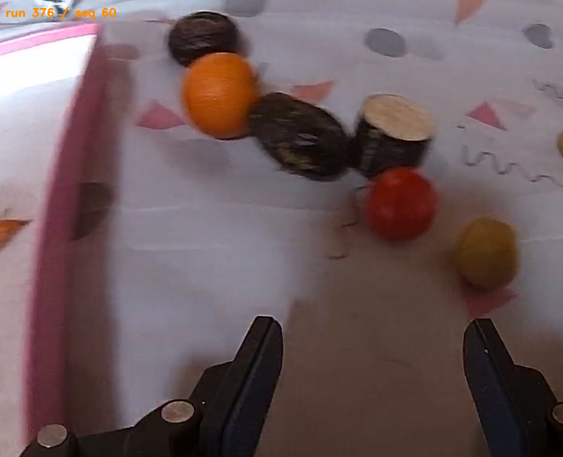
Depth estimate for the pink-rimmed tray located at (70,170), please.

162 mm

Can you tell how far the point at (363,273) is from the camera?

162 mm

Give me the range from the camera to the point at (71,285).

151 mm

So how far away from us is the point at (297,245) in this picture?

168 mm

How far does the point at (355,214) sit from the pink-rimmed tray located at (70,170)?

118 mm

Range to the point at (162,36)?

252 mm

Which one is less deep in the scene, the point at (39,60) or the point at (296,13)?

the point at (39,60)

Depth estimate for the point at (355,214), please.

180 mm

